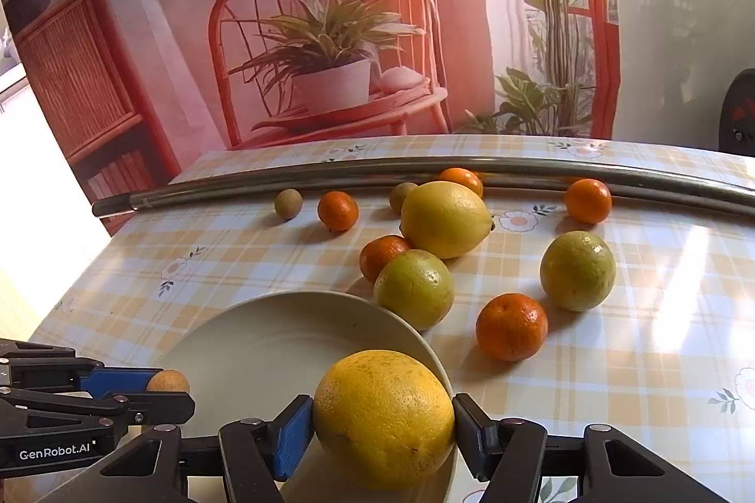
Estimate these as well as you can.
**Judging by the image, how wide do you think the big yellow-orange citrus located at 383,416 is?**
1.6 inches

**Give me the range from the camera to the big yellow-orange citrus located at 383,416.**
4.5 inches

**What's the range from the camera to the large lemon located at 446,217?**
9.9 inches

